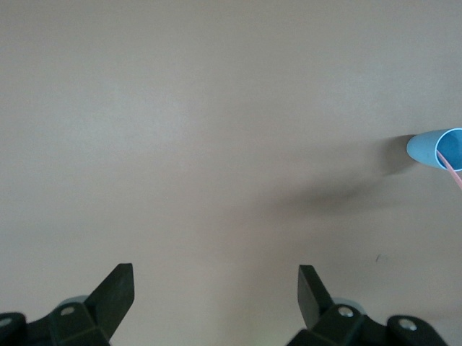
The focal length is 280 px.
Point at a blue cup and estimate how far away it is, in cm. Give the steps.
Pixel: (446, 145)
Edges: (434, 130), (434, 166)
Apparent span = 166 − 130 = 36 px
Real span ≈ 7.0 cm
Depth = focal length × real span / apparent span = 280 × 7.0 / 36 = 54.4 cm
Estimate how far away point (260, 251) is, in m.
0.631
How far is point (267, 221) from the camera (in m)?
0.620
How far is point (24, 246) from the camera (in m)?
0.630
